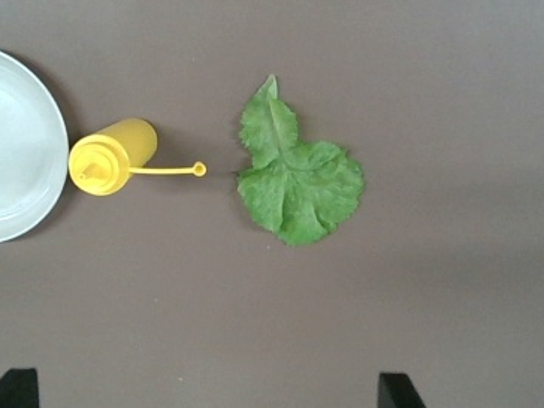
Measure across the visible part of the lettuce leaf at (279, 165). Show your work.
Real size ~ 14.1 cm
Endpoints: (241, 125), (337, 225)
Size in pixels = sqrt((337 - 241)**2 + (225 - 125)**2) = 139 px
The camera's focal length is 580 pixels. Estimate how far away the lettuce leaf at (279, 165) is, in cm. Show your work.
Depth = focal length * real size / size in pixels = 580 * 14.1 / 139 = 58.8 cm
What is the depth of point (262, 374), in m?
0.634
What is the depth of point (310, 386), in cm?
63.7
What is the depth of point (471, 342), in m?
0.624
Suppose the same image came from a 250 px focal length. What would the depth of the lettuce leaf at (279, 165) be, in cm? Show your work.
Depth = focal length * real size / size in pixels = 250 * 14.1 / 139 = 25.4 cm
